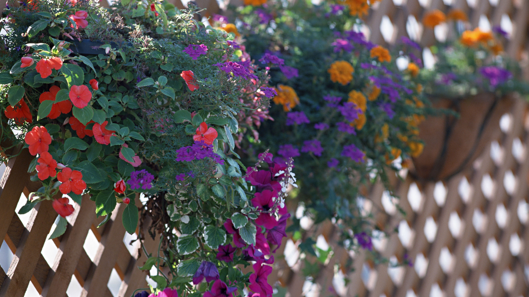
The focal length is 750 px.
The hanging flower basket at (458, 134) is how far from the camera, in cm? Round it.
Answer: It's about 173 centimetres away.
